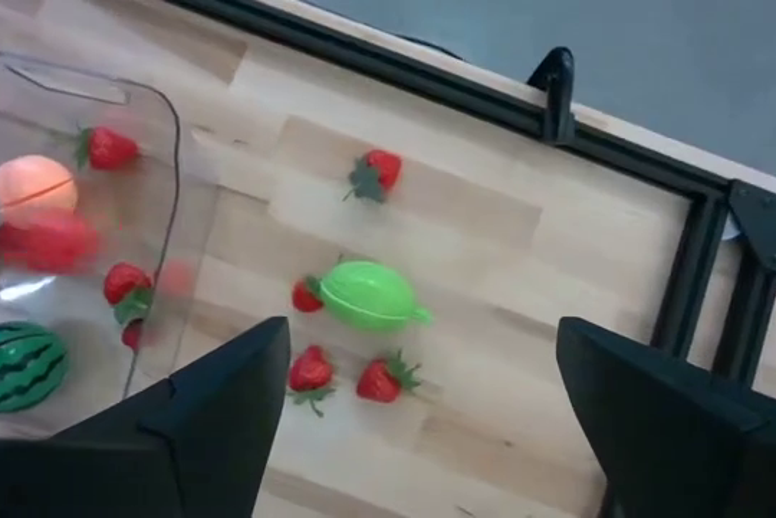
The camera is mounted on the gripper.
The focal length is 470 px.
In top-left-origin pixel coordinates, is the y of the pale orange ball minus the y of the striped watermelon negative or positive?
Negative.
Suppose someone pokes the striped watermelon so it slides left in the picture; does it go away from the centre or toward the centre of the frame?
Away from the centre.
To drop the pale orange ball out of the shot soonest, which way should the camera pan, left or right?
Right.
